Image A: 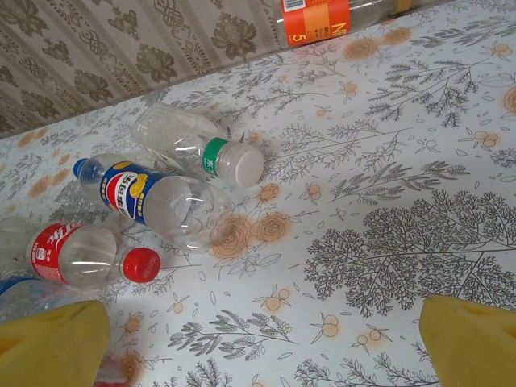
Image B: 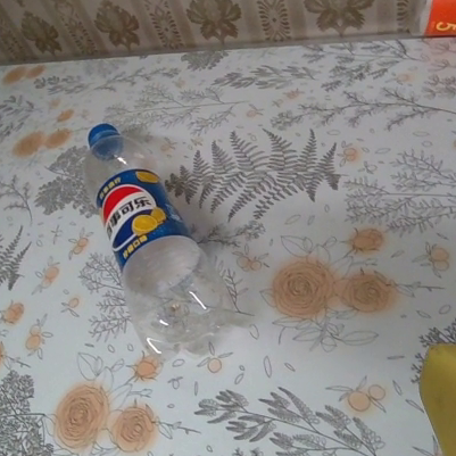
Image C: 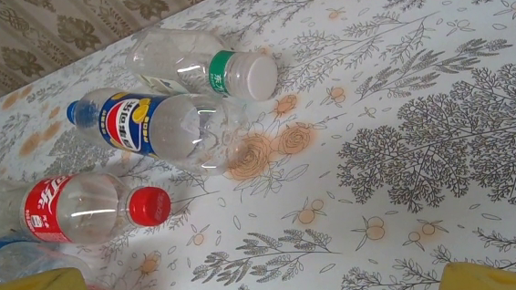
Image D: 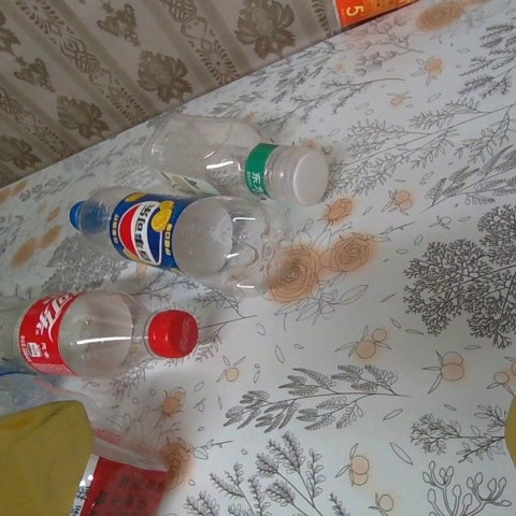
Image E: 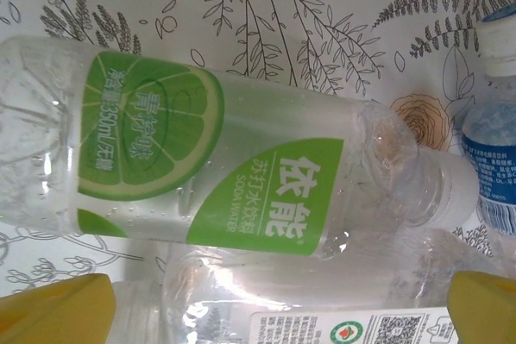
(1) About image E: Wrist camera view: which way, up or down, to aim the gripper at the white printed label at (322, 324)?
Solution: Down
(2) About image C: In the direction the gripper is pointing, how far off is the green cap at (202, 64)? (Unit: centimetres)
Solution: ~24.5 cm
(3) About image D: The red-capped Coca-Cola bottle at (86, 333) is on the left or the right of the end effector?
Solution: Left
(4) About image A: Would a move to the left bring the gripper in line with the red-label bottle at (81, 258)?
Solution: Yes
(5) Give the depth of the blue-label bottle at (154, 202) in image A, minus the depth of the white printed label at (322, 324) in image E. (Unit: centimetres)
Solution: 15.3 cm
